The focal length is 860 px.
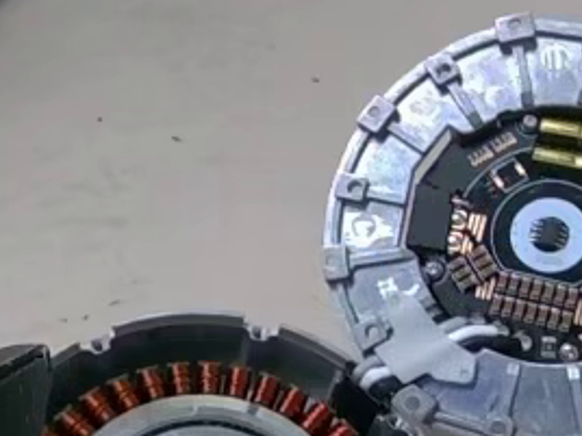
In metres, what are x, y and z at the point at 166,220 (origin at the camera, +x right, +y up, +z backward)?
(-0.033, -0.001, -0.226)

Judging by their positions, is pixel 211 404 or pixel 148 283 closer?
pixel 211 404

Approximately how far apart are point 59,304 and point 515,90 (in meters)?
0.114

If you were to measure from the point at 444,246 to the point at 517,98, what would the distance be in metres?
0.034

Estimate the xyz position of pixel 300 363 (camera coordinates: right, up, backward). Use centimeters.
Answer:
(0.2, -3.0, -17.7)

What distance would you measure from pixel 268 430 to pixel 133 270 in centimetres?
6.5

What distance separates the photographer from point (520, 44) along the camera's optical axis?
0.182 metres

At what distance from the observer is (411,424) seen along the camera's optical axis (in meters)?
0.169

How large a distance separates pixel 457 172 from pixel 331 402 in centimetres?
5.5

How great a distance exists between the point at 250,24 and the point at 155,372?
0.150 meters

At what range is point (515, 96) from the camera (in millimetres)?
181

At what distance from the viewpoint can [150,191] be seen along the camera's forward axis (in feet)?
0.762

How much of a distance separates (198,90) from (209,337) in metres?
0.108

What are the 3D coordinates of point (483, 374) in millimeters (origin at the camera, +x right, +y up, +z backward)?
(38, -31, -171)

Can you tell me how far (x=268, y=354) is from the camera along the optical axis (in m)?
0.177

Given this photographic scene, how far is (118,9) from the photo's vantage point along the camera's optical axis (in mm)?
283

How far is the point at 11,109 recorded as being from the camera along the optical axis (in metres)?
0.246

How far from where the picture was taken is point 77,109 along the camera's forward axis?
24.9 centimetres

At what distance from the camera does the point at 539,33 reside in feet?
0.589
